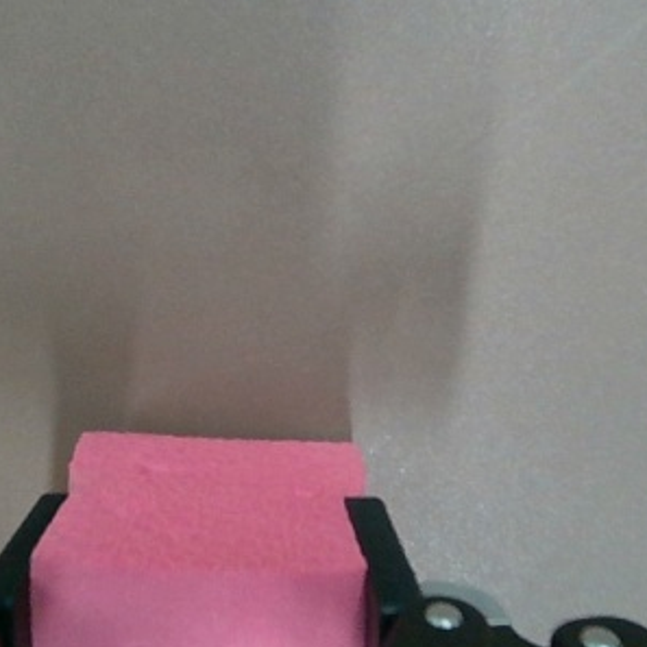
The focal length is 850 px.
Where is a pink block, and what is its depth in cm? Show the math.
Position in the image: (197, 580)
Edge pixels: (32, 597), (362, 611)
Size in the image = √((362 − 32)² + (611 − 597)²) = 330 px
Physical size ≈ 4.9 cm
Depth = focal length × physical size / size in the image = 850 × 4.9 / 330 = 12.6 cm
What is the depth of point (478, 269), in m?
0.182
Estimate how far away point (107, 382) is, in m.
0.186
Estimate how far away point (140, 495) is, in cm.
14.9
